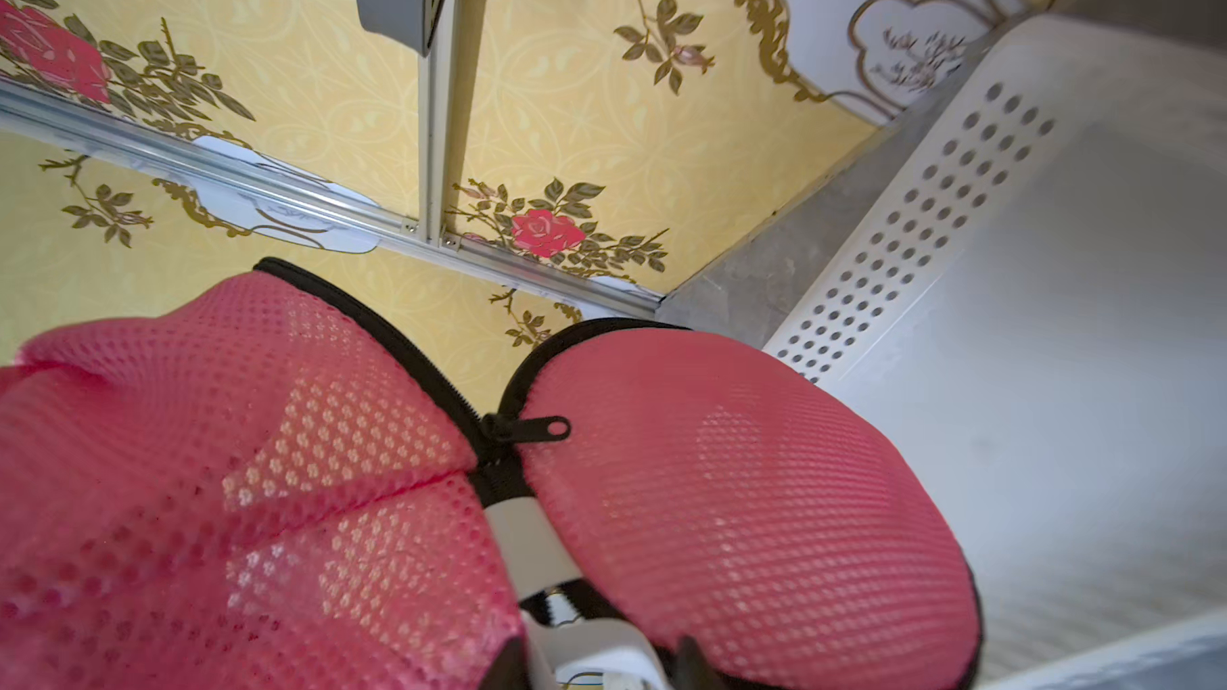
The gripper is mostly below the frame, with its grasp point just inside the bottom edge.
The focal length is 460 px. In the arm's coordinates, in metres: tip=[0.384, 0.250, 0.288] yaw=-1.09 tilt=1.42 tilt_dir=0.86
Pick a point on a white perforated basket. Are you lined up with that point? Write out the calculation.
White perforated basket: pixel (1012, 316)
Spot straight below the gripper: (594, 659)
Gap right in the image ~ 0.028 m
Gap up in the image ~ 0.202 m
Image right, in the arm's axes = (cos(yaw), sin(yaw)) = (cos(-1.09), sin(-1.09)) = (0.462, -0.887)
Image up, in the arm's axes = (-sin(yaw), cos(yaw)) = (0.887, 0.462)
Move = gap right * image right + gap up * image up = 0.028 * (0.462, -0.887) + 0.202 * (0.887, 0.462) = (0.192, 0.068) m
New position = tip + move = (0.384, 0.250) + (0.192, 0.068) = (0.576, 0.318) m
Length of the move = sqrt(0.192**2 + 0.068**2) = 0.204 m
Lined up (within 0.02 m)? 0.204 >= 0.02, so no
